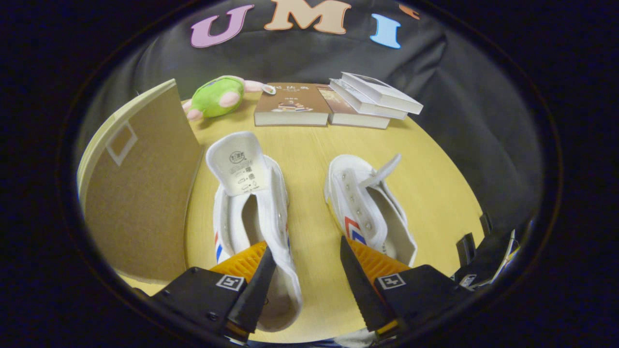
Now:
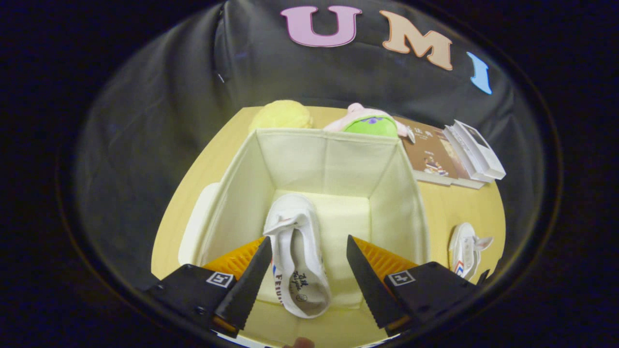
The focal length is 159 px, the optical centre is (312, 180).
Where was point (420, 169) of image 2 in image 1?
[265, 111]
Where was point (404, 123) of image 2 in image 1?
[275, 84]
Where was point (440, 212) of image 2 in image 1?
[305, 151]
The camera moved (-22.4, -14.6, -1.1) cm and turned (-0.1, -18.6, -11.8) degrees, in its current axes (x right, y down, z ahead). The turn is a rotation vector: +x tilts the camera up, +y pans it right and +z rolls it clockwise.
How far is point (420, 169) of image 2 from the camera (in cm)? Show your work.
In image 1: (265, 111)
Lens distortion: too large to triangulate
Estimated depth: about 32.1 cm
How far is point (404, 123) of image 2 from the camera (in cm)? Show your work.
In image 1: (275, 84)
Lens distortion: too large to triangulate
Estimated depth: about 45.3 cm
